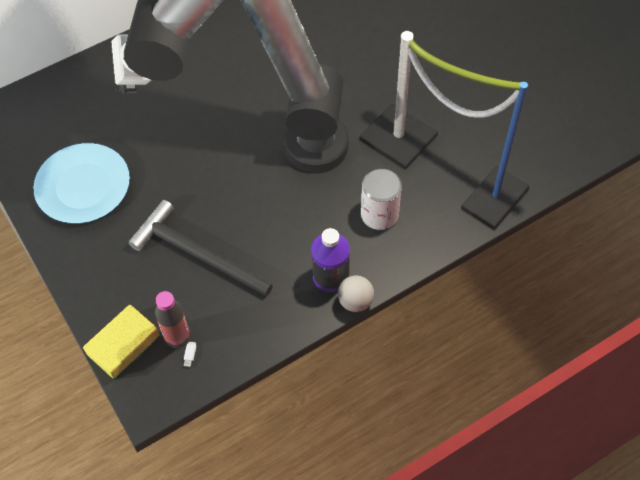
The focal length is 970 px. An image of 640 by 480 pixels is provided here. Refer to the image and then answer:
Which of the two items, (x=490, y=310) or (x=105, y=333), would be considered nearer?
(x=105, y=333)

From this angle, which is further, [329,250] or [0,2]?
[0,2]

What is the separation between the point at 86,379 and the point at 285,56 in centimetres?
126.9

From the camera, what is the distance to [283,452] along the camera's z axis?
2.491 metres

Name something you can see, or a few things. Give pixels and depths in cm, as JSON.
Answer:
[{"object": "bottle", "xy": [172, 320], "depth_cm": 168.0}]

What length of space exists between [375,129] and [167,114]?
0.439 meters

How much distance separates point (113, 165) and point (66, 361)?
86.1 centimetres

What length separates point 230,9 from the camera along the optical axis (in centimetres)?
218.8

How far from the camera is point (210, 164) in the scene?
197.6 centimetres

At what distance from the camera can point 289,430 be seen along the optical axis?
2520mm

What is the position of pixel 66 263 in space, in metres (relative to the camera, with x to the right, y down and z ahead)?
(-0.487, 0.045, 1.867)

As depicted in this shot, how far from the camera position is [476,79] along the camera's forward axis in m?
1.681

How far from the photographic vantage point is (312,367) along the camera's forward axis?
8.552 ft

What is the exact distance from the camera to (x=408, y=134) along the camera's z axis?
198.7 centimetres

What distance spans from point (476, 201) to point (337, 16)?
569mm

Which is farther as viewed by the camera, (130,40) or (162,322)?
(162,322)

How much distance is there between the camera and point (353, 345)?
103.81 inches

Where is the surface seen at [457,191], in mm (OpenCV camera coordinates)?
(274, -96, 1933)
